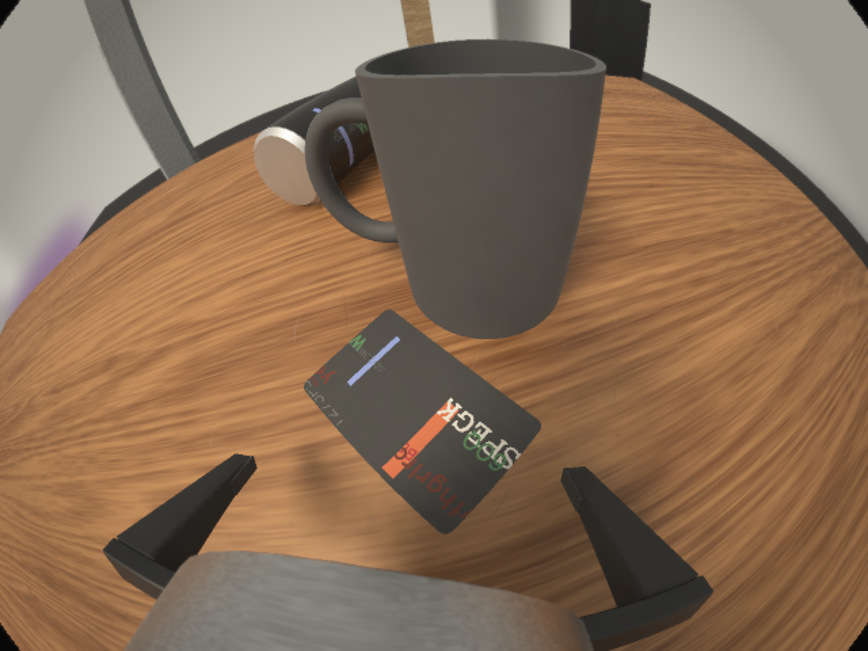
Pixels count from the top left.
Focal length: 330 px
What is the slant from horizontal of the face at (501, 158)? About 90°
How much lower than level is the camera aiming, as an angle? About 56°
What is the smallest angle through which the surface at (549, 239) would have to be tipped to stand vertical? About 0°
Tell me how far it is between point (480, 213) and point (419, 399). About 74 millimeters
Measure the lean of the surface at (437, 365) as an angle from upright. About 90°
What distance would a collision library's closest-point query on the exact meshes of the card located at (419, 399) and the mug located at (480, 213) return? About 7 millimeters
